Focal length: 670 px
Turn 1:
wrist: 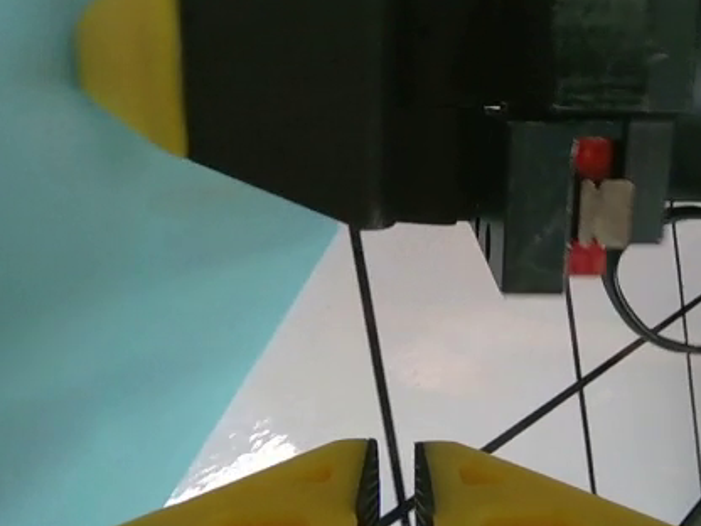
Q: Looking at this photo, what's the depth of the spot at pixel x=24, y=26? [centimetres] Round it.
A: Somewhere near 13 centimetres.
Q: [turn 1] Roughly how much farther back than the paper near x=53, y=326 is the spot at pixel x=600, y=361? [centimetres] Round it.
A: Looks like 14 centimetres.
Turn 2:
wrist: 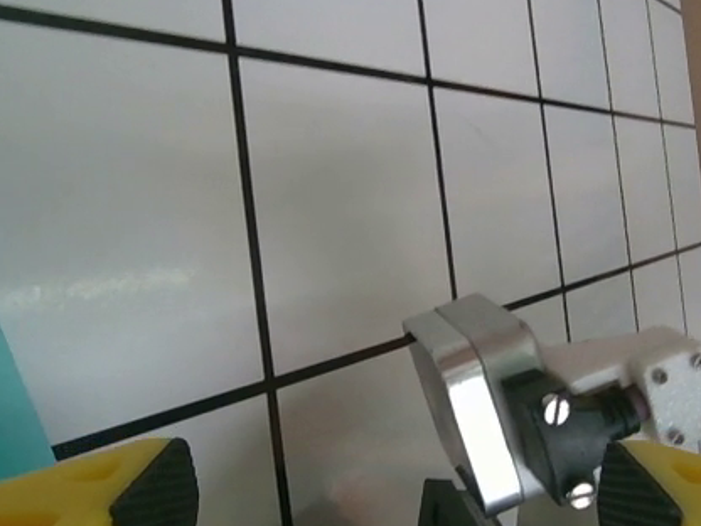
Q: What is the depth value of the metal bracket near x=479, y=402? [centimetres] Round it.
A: 14 centimetres, roughly.
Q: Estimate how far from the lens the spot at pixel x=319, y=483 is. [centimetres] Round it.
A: Close to 21 centimetres.
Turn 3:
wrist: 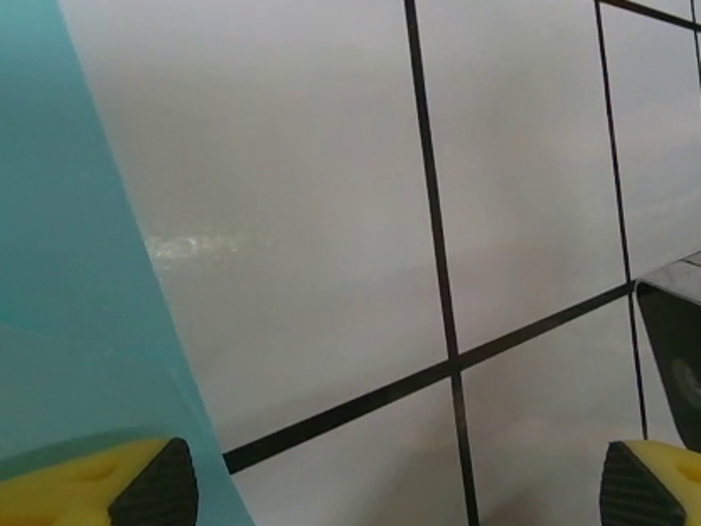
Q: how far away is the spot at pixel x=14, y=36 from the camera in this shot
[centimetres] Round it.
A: Close to 9 centimetres.
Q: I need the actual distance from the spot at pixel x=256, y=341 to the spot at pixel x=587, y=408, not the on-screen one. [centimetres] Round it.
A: About 12 centimetres apart.
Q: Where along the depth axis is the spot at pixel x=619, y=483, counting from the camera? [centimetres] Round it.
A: The camera is 9 centimetres from the spot at pixel x=619, y=483.
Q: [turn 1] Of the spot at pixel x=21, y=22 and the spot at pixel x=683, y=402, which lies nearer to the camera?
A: Looks like the spot at pixel x=21, y=22.
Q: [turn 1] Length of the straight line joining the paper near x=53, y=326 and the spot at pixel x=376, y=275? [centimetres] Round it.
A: ~9 centimetres
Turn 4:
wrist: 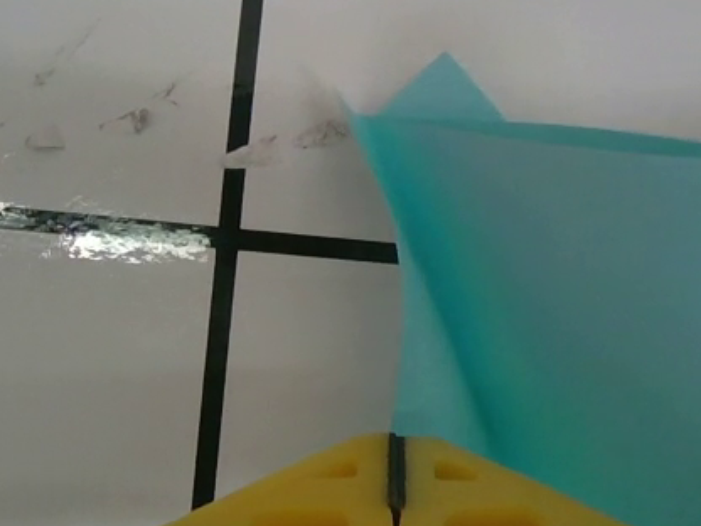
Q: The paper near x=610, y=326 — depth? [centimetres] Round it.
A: It's 13 centimetres away.
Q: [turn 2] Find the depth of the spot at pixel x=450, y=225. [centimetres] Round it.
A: The camera is 27 centimetres from the spot at pixel x=450, y=225.
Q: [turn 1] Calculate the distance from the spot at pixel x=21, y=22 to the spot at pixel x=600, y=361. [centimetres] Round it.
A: 23 centimetres
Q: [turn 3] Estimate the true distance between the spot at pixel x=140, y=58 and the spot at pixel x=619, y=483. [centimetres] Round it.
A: Close to 9 centimetres.
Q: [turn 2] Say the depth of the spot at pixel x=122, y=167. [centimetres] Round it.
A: Roughly 17 centimetres.
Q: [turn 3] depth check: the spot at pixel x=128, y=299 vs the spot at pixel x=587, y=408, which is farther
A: It's the spot at pixel x=587, y=408.
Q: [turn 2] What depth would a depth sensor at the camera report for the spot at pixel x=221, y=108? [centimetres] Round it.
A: I'd estimate 19 centimetres.
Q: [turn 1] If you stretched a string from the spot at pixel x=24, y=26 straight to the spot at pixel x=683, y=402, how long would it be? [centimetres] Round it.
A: Estimated: 32 centimetres.
